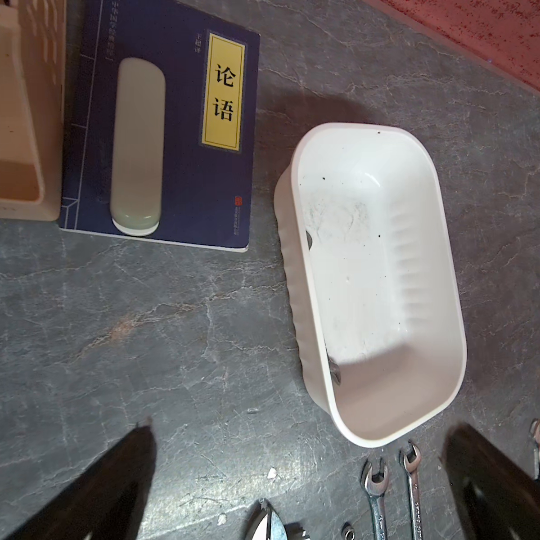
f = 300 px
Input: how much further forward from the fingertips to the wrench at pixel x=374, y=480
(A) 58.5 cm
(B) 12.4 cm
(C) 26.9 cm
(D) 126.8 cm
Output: (B) 12.4 cm
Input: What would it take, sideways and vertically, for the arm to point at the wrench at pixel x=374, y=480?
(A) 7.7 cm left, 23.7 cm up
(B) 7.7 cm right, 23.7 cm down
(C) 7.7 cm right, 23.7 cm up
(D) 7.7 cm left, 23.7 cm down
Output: (B) 7.7 cm right, 23.7 cm down
